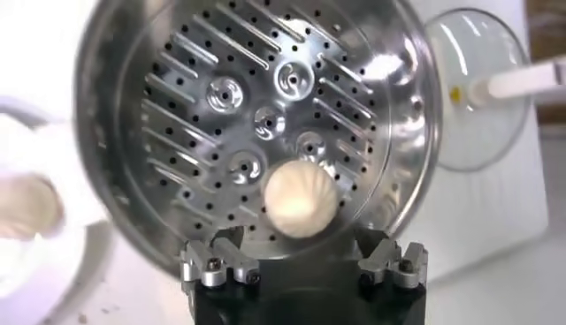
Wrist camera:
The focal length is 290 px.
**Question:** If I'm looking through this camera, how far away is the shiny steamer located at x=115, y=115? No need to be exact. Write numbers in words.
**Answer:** twenty-five centimetres

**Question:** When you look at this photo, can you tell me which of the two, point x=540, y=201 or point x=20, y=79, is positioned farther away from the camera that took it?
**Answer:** point x=540, y=201

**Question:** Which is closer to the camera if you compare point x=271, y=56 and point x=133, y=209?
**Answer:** point x=133, y=209

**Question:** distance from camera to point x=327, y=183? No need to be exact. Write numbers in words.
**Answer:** twenty-eight centimetres

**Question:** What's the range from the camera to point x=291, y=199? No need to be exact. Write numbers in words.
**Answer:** twenty-seven centimetres

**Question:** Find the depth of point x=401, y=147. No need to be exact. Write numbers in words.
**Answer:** thirty centimetres

